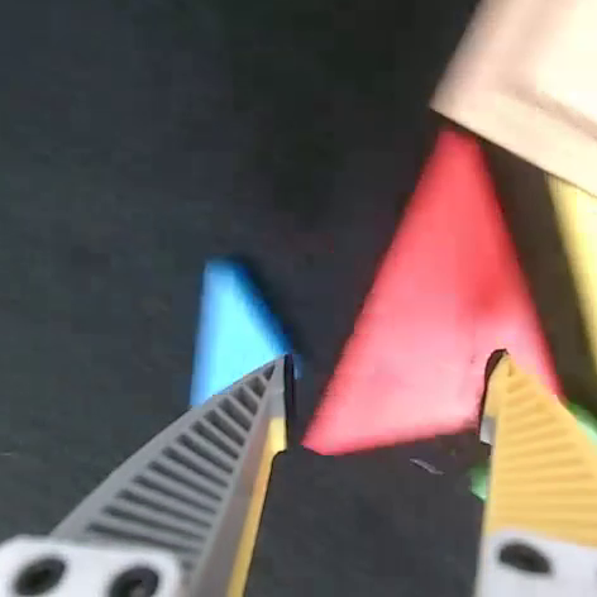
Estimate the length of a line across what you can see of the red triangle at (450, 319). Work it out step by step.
Actual span ≈ 4.9 cm
Edge pixels: (373, 285), (553, 364)
Span in pixels = √((553 − 373)² + (364 − 285)²) = 197 px
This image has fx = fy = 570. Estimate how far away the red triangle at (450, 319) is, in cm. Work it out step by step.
Depth = focal length × actual span ÷ span in pixels = 570 × 4.9 ÷ 197 = 14.2 cm
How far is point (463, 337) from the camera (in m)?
0.15
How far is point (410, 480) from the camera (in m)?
0.16
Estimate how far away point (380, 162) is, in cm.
13.8
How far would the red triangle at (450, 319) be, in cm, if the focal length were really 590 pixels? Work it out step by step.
Depth = focal length × actual span ÷ span in pixels = 590 × 4.9 ÷ 197 = 14.7 cm
